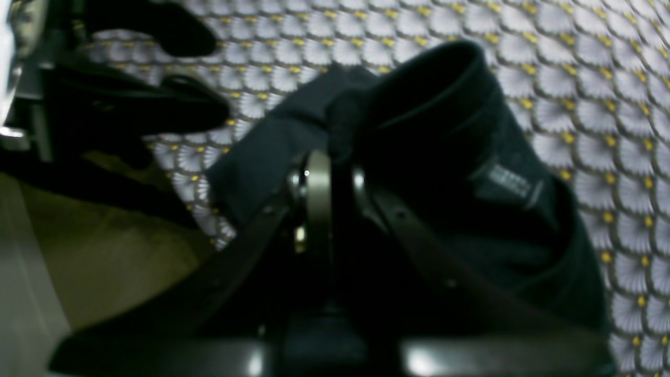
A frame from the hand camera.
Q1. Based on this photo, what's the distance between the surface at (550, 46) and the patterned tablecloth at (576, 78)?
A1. ~3.0 cm

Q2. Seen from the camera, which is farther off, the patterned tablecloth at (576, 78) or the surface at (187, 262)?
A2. The surface at (187, 262), I'd say.

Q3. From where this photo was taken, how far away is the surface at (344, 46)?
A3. Approximately 23.4 cm.

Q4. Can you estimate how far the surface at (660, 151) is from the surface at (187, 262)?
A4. Around 116.8 cm.

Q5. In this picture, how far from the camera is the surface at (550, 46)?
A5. Around 21.1 cm.

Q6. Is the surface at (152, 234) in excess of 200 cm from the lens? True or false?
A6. false

